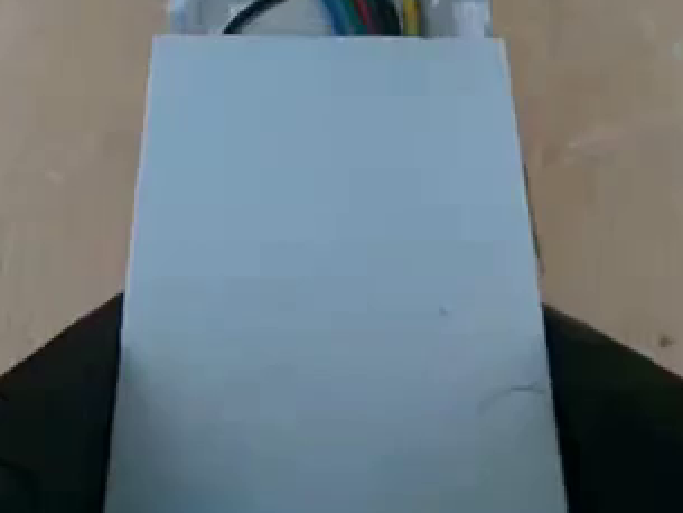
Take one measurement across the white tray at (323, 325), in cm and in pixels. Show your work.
Real size ≈ 5.1 cm
Edge pixels: (124, 324), (540, 324)
Size in the image = 540 - 124 = 416 px
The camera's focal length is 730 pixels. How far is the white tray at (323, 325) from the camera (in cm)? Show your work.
Depth = focal length * real size / size in the image = 730 * 5.1 / 416 = 8.9 cm
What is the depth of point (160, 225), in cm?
9.5
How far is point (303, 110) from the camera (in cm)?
10.0
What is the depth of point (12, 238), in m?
0.144
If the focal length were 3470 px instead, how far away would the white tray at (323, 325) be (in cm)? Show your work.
Depth = focal length * real size / size in the image = 3470 * 5.1 / 416 = 42.5 cm
